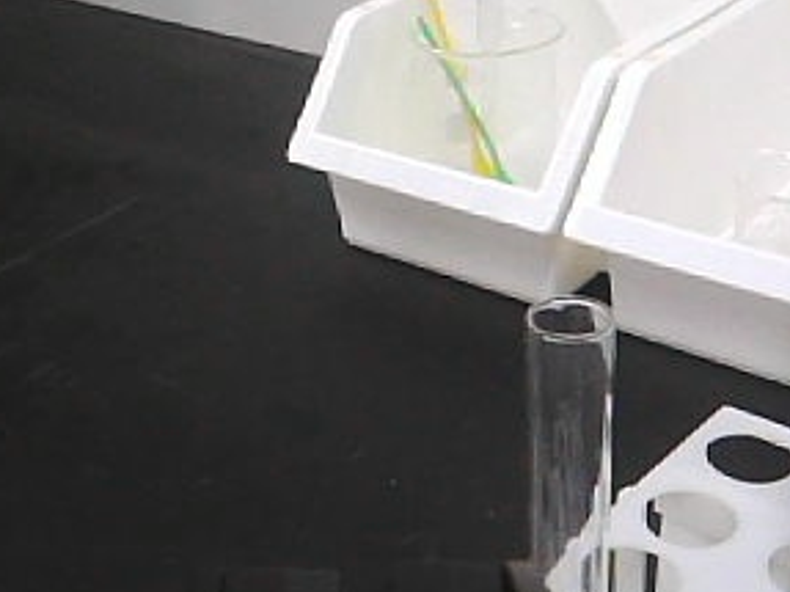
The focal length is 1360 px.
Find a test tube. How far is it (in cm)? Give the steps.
Location: (568, 331)
Edges: (529, 473), (609, 473)
Span in the image = 609 - 529 = 80 px
Actual span ≈ 1.7 cm
Depth = focal length * actual span / span in the image = 1360 * 1.7 / 80 = 28.9 cm
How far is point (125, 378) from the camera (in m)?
0.641
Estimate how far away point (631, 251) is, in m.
0.570
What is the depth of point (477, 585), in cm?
10.9
